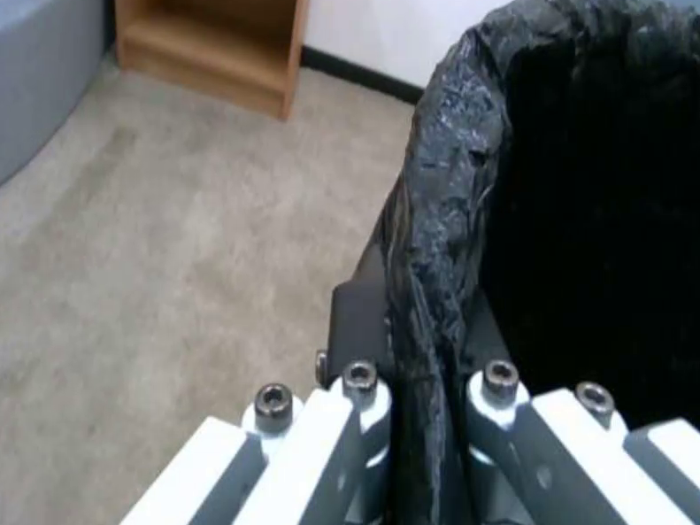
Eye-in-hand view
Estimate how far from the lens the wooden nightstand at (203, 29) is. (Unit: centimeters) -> Roughly 112.8 cm.
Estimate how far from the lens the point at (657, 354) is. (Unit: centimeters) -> Roughly 21.3 cm.
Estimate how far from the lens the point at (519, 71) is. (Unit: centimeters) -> Roughly 13.9 cm.
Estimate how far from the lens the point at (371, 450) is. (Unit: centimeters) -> Roughly 8.7 cm.
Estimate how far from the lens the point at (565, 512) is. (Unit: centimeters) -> Roughly 6.8 cm.
